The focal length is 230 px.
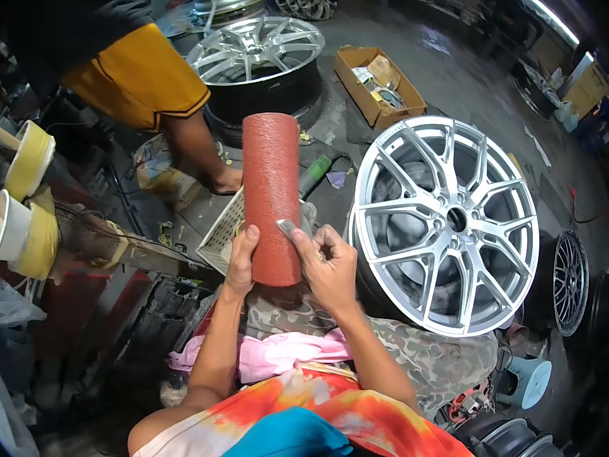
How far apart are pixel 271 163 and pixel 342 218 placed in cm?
61.0

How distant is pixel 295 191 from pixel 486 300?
569mm

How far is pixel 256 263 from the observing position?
1.107 ft

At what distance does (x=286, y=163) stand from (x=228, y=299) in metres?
0.234

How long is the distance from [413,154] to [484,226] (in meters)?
0.361

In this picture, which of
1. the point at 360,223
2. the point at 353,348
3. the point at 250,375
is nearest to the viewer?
the point at 353,348

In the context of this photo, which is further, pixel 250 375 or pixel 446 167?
pixel 446 167

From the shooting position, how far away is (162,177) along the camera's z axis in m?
0.735

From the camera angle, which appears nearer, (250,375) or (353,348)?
(353,348)

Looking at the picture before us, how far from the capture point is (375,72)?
967 mm

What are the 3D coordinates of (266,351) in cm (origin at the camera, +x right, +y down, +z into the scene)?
(-6.5, 21.3, 36.4)

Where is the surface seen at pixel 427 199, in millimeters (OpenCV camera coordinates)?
(311, -76, 532)

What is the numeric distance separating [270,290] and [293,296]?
4.5 cm

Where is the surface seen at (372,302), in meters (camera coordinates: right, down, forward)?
(0.223, 0.240, 0.716)

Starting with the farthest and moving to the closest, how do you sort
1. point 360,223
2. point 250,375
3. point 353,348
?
point 360,223 → point 250,375 → point 353,348

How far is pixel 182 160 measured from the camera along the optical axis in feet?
2.495

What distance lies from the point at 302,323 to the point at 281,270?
166 mm

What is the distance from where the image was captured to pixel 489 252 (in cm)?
65.7

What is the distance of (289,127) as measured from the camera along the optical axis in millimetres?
319

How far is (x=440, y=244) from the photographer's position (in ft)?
1.603

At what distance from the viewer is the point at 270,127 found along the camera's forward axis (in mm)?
301

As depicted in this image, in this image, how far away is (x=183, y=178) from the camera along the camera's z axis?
0.804 meters
